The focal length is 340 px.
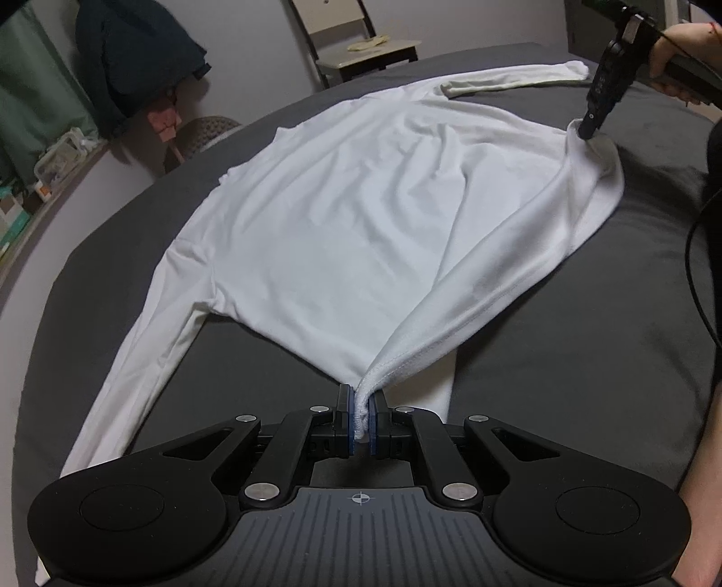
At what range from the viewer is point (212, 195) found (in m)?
0.47

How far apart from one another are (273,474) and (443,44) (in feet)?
7.26

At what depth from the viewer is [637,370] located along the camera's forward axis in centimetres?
18.3

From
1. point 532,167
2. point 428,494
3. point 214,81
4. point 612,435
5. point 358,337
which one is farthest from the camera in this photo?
point 214,81

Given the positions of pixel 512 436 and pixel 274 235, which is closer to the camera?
pixel 512 436

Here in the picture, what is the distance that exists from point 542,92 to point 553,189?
0.43 metres

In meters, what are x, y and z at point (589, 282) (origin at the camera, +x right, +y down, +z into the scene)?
(0.190, -0.026, 0.231)

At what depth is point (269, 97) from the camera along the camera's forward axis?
1.47 meters

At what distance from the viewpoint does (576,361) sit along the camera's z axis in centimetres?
20.2

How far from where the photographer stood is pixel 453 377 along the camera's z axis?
8.60 inches

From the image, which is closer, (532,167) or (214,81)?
(532,167)

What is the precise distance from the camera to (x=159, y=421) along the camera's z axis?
26.2 centimetres

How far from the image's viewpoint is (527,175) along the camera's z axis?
31.9 cm

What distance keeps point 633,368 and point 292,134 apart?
0.58 meters

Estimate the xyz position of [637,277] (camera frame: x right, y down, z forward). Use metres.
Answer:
(0.244, -0.033, 0.220)

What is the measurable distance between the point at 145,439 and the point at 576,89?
860mm

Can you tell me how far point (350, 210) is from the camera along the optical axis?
0.35m

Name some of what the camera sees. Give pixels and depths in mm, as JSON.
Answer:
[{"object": "bed", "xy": [564, 361], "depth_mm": 205}, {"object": "white long-sleeved shirt", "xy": [343, 217], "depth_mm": 348}]
